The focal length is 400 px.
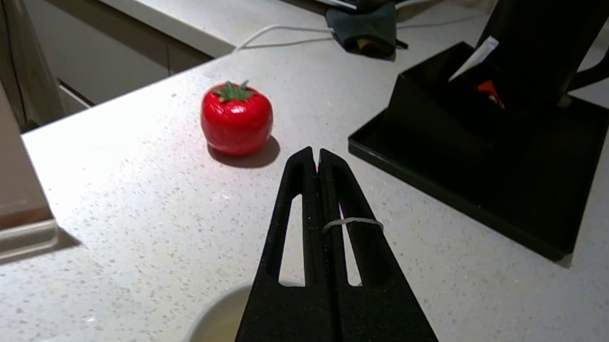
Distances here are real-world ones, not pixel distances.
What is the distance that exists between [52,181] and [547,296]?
45.6 cm

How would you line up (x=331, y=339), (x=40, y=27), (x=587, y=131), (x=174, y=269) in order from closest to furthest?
(x=331, y=339), (x=174, y=269), (x=587, y=131), (x=40, y=27)

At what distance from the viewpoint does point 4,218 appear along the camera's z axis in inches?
11.92

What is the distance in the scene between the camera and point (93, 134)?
0.426 m

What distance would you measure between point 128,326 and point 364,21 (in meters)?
0.591

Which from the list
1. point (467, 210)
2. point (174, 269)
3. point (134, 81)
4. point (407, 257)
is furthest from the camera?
point (134, 81)

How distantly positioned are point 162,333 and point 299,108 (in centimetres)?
32.7

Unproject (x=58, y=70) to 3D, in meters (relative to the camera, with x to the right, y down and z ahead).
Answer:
(-0.741, -0.303, 1.169)

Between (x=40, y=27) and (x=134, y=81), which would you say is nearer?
(x=134, y=81)

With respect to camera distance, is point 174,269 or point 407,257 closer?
point 174,269

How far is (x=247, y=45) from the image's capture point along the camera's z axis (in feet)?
2.098

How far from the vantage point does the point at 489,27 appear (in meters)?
0.514

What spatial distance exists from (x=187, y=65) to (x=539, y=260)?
0.647 meters

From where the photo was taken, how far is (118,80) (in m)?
0.968

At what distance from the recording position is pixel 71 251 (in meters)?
0.312

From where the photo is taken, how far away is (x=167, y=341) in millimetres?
271

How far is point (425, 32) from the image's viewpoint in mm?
784

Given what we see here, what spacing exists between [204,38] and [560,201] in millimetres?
557

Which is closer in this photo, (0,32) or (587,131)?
(587,131)

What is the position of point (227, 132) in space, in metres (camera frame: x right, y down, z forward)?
(-0.076, -0.038, 0.394)

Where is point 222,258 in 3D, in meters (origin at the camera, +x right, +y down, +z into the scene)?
(-0.069, 0.073, 0.330)

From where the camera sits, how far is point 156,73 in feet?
2.768

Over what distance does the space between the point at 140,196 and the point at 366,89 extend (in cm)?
34.9
